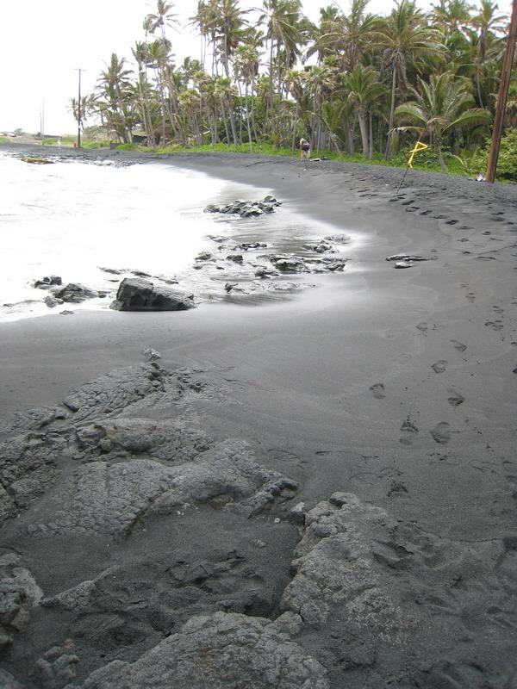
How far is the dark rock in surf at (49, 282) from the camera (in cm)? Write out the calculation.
Opposite edges: (33, 285), (62, 281)
Actual size ~ 35.3 cm
Size in pixels = sqrt((62 - 33)**2 + (285 - 281)**2) = 29 px
Focal length ~ 520 px
Distance = focal length * actual size / size in pixels = 520 * 35.3 / 29 = 633.0 cm
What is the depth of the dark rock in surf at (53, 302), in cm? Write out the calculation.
Opposite edges: (45, 297), (61, 305)
Actual size ~ 18.6 cm
Size in pixels = sqrt((61 - 45)**2 + (305 - 297)**2) = 18 px
Distance = focal length * actual size / size in pixels = 520 * 18.6 / 18 = 537.3 cm
